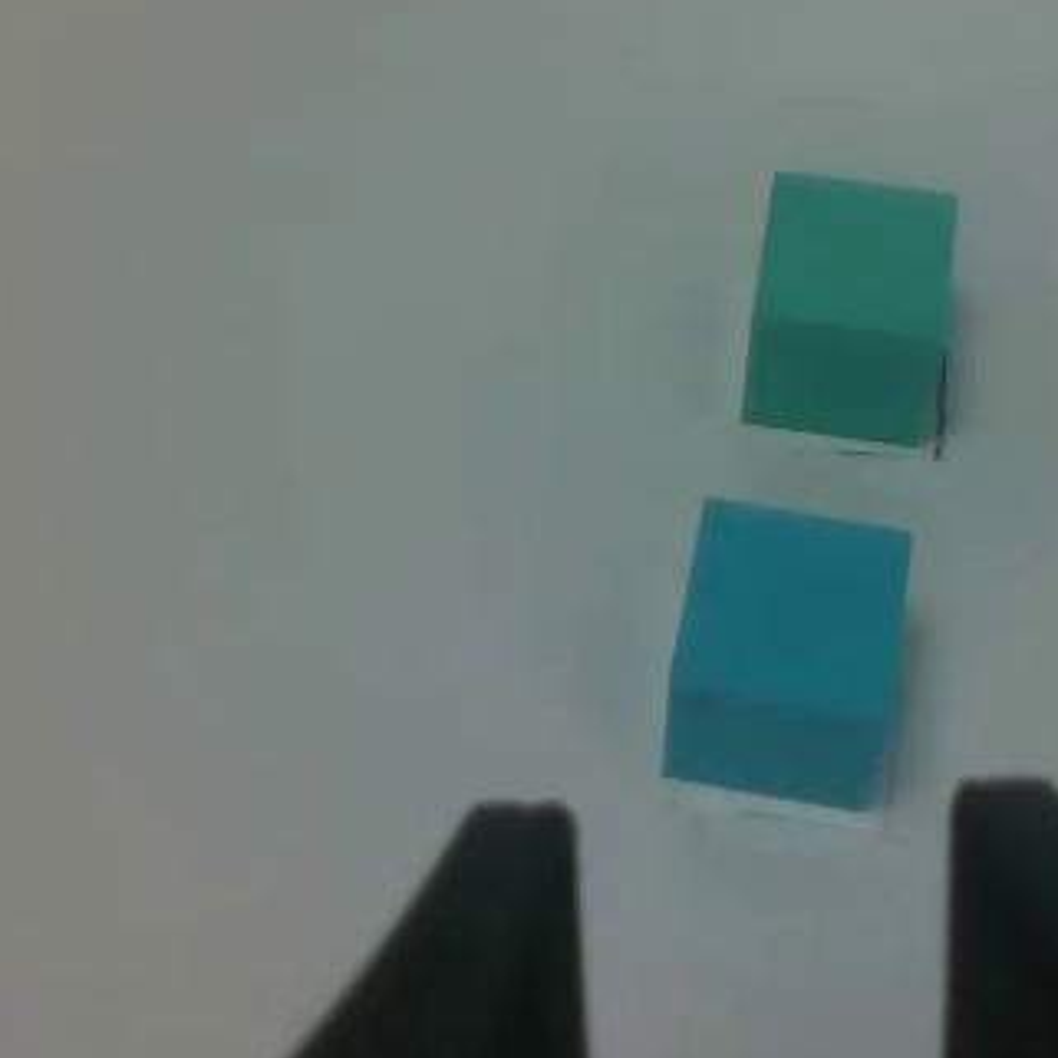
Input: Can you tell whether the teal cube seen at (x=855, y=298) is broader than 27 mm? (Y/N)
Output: Y
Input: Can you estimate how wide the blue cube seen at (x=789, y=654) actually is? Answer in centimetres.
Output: 4.1 cm
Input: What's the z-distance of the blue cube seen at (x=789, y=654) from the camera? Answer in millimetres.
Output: 363 mm
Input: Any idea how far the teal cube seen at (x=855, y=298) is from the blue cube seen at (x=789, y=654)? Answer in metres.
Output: 0.086 m
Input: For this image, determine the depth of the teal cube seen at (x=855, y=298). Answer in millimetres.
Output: 415 mm
